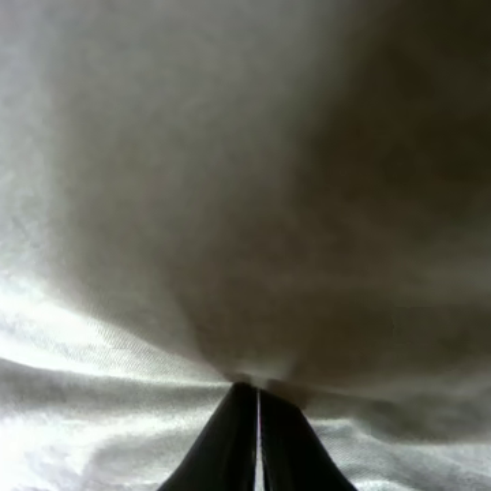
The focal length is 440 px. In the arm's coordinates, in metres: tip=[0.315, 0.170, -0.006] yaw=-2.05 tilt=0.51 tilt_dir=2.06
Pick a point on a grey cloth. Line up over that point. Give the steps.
Grey cloth: at (336, 199)
Going straight down, the gripper lands at: (269, 367)
Offset right in the image ≈ 0.007 m
Offset up in the image ≈ 0.042 m
Image right, in the arm's axes = (cos(yaw), sin(yaw)) = (cos(-2.05), sin(-2.05)) = (-0.461, -0.887)
Image up, in the arm's axes = (-sin(yaw), cos(yaw)) = (0.887, -0.461)
Move = offset right * image right + offset up * image up = 0.007 * (-0.461, -0.887) + 0.042 * (0.887, -0.461) = (0.034, -0.026) m
New position = tip + move = (0.315, 0.170) + (0.034, -0.026) = (0.349, 0.144) m
Length of the move = sqrt(0.034^2 + (-0.026)^2) = 0.043 m
Lined up to begin with (within 0.02 m)? 0.043 >= 0.02, so no
